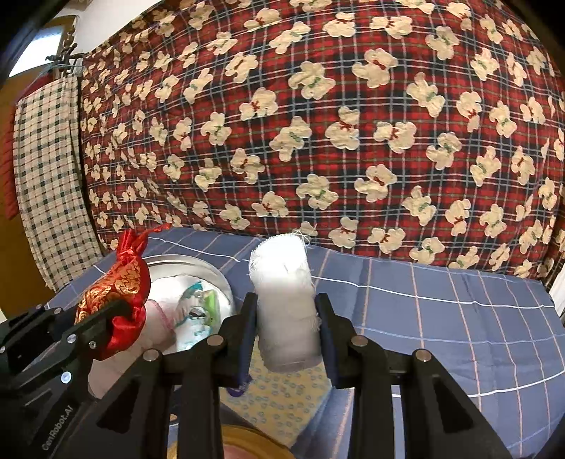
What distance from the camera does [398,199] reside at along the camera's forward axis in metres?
0.352

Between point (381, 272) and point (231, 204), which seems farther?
point (231, 204)

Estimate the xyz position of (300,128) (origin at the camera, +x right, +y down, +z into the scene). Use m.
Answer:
(0.026, -0.196, 0.334)

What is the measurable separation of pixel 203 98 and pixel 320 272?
1.371 feet

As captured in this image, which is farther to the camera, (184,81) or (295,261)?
(184,81)

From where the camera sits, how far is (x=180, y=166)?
1.489 feet

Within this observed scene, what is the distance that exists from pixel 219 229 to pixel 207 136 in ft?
0.767

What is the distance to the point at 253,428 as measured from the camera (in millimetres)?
130

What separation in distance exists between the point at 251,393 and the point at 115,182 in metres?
0.847

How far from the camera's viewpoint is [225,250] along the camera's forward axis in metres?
0.457

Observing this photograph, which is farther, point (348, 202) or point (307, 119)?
point (348, 202)

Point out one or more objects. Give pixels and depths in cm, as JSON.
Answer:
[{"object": "white gauze roll", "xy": [284, 304], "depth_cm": 10.3}, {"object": "yellow tissue packet", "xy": [283, 399], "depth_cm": 14.4}, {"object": "pouch", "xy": [116, 294], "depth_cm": 10.2}, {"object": "blue checked cloth", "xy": [441, 318], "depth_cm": 26.0}, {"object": "basin", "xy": [198, 268], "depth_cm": 32.7}]

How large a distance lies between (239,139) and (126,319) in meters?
0.367

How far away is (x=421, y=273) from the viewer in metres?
0.363

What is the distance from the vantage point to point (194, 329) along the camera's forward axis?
191mm

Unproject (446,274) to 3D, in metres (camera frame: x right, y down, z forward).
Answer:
(0.328, 0.064, 0.349)

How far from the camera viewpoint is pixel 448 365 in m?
0.187

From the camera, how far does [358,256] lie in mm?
428
